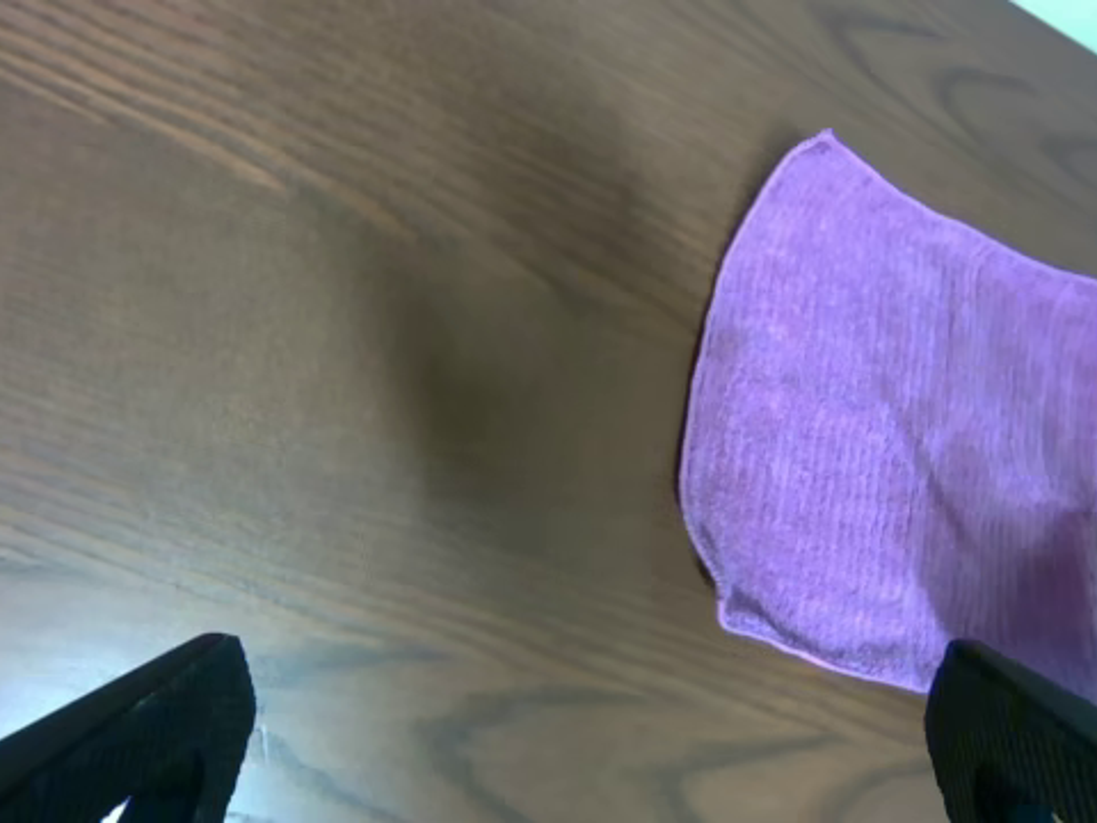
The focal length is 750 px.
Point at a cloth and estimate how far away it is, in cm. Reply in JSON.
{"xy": [894, 458], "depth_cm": 43.4}
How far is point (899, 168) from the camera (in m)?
0.476
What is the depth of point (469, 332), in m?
0.360
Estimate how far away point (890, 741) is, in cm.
40.2
